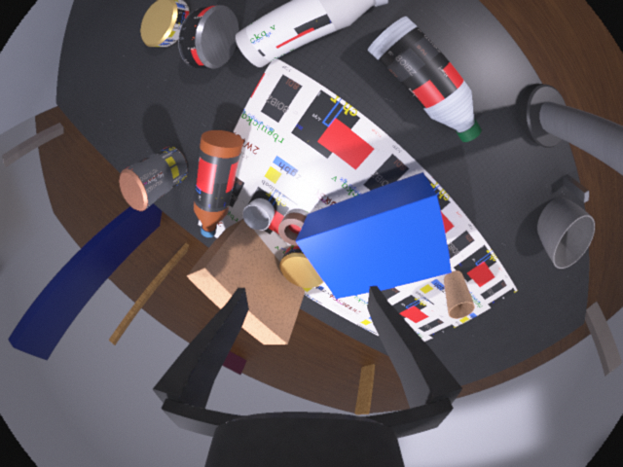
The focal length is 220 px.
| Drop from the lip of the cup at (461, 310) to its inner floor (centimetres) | 7.2 |
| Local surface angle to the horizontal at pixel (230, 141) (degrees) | 90 |
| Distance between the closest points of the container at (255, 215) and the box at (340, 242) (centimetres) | 5.5 |
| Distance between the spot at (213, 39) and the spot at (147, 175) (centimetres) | 21.0 |
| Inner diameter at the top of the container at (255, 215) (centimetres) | 4.5 |
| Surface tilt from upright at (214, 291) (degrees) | 90 |
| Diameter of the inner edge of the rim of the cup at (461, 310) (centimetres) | 4.5 |
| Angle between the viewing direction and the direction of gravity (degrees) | 39 |
